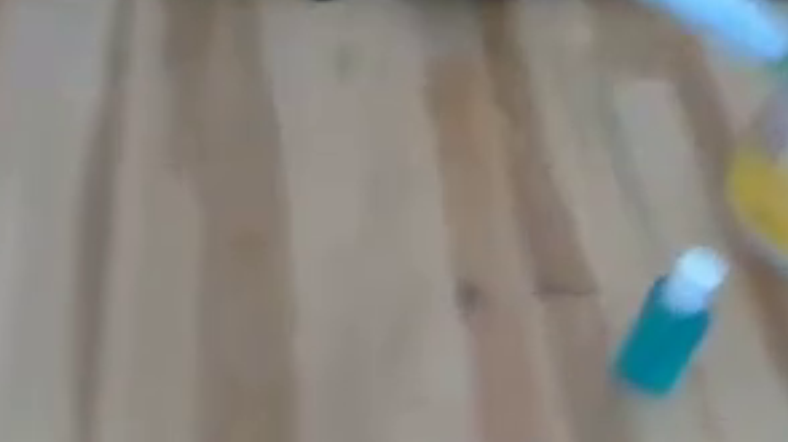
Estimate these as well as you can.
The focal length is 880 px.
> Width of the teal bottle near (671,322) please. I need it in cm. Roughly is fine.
3
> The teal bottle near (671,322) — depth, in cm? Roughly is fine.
42
